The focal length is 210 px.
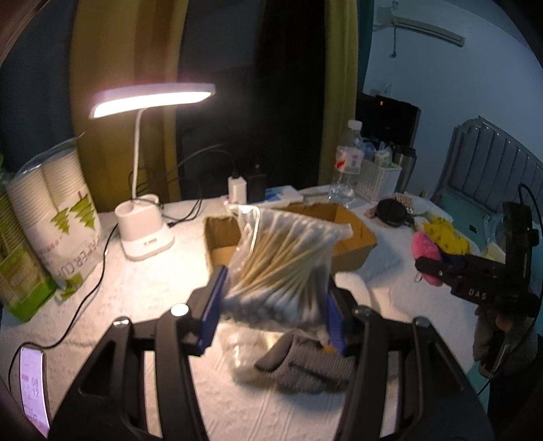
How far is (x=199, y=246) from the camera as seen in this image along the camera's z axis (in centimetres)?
36.6

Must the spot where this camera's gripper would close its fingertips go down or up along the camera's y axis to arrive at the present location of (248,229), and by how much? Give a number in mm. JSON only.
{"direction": "up", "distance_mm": 29}

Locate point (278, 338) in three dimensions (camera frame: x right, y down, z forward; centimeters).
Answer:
(1.1, 14.0, 21.6)

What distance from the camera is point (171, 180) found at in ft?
1.763

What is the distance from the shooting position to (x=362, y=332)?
6.6 cm

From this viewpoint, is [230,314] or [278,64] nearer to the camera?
[230,314]

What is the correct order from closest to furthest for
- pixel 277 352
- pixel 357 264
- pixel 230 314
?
pixel 230 314
pixel 277 352
pixel 357 264

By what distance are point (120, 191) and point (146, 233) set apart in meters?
0.183

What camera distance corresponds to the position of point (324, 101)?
0.904m

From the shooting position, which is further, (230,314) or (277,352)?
(277,352)

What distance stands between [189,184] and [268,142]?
42.5cm

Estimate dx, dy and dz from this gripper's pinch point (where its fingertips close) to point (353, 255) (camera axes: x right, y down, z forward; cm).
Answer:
(12.9, 2.1, 16.8)

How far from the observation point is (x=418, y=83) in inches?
52.06

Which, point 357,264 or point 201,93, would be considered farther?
point 357,264

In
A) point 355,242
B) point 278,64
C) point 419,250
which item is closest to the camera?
point 419,250

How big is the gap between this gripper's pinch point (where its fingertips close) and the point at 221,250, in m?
0.240

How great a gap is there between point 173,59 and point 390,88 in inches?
80.10

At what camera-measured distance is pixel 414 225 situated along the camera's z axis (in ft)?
1.514

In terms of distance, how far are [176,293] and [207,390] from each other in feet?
0.500

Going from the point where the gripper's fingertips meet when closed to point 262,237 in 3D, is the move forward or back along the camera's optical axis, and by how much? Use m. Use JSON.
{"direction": "back", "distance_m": 0.020}

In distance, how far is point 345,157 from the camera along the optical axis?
0.433 meters

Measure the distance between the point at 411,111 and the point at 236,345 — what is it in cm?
201.8

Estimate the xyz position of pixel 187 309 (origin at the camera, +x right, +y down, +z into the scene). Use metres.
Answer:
(-0.034, 0.037, 0.076)

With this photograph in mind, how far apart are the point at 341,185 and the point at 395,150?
28.5 centimetres

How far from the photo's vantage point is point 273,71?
30.71 inches

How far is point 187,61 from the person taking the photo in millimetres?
528

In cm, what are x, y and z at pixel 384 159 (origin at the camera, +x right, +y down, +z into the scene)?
(31.1, -16.3, 48.8)
